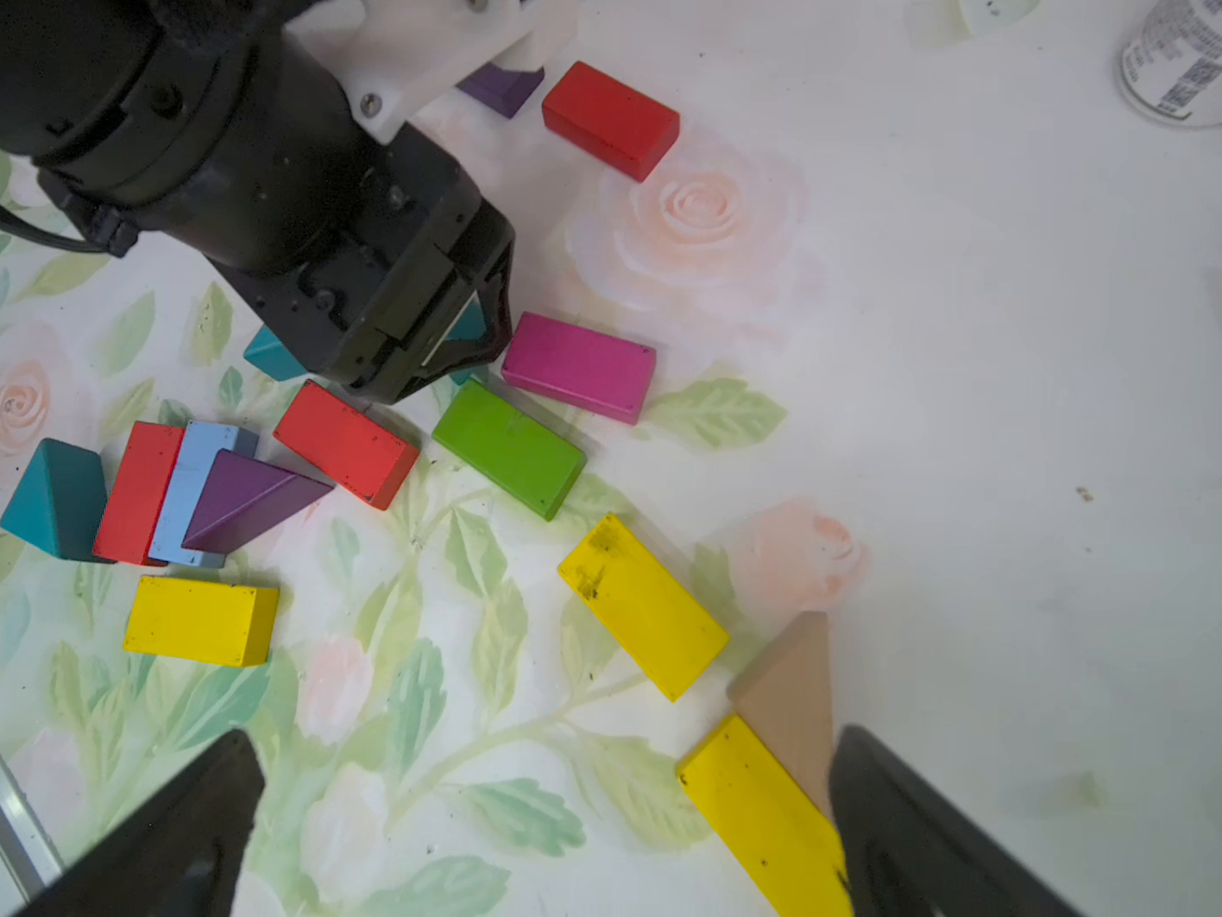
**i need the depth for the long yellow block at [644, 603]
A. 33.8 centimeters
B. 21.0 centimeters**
B

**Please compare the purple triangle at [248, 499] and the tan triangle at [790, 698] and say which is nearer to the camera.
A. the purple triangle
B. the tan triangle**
B

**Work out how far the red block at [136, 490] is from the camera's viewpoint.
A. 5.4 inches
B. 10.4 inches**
B

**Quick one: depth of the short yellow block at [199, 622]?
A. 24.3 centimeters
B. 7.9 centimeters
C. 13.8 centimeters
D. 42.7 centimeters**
A

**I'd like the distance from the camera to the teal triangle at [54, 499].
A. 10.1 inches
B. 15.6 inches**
A

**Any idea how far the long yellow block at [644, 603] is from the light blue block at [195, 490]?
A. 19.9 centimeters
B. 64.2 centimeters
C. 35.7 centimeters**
A

